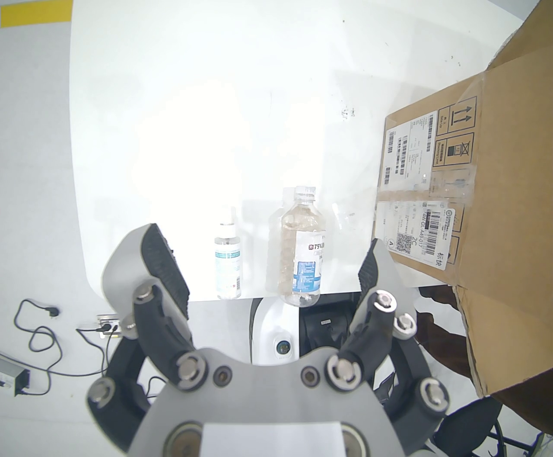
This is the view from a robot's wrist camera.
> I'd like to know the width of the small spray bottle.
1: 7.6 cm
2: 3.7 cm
2
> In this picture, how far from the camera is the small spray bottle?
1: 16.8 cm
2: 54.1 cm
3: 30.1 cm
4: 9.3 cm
3
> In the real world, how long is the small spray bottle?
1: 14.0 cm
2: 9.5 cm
1
